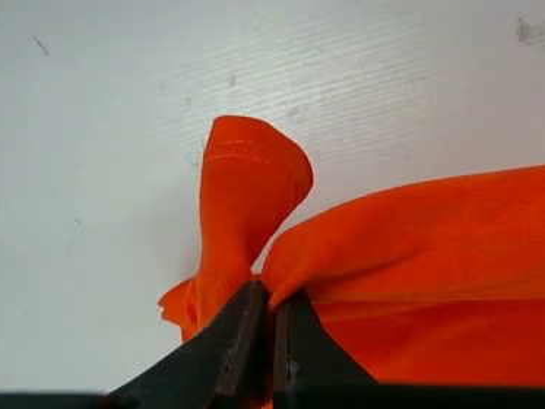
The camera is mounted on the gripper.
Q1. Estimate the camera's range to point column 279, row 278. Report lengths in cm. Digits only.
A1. 14.4

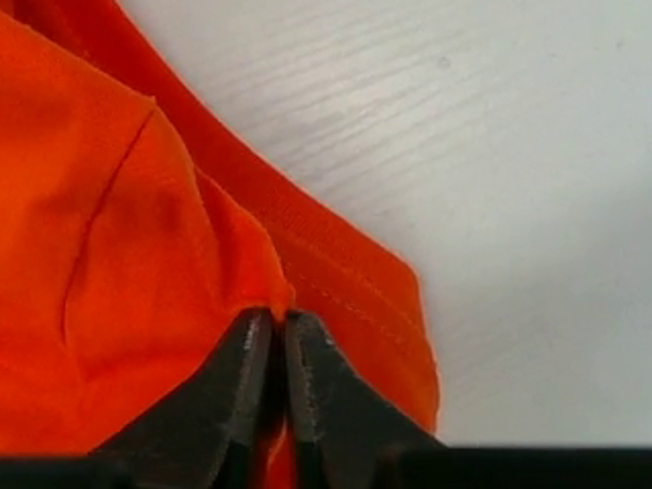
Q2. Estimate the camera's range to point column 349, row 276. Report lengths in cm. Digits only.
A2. 22.4

